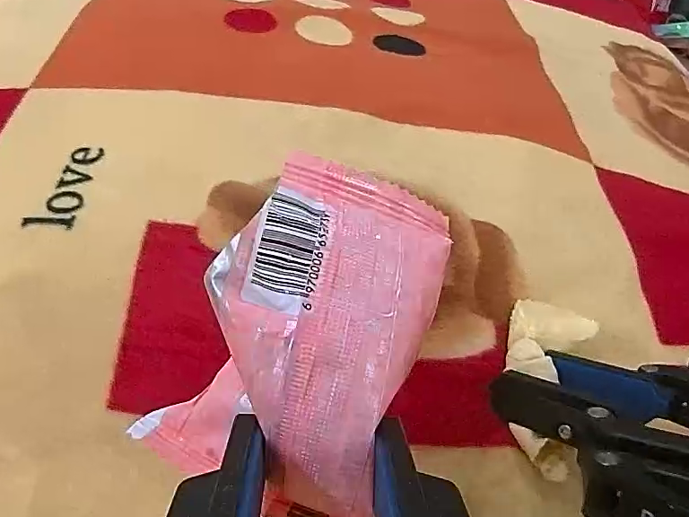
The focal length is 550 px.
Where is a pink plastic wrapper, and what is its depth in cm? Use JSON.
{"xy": [325, 293], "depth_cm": 11.4}
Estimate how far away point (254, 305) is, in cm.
11.1
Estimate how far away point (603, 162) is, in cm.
30.4
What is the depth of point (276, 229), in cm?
11.6
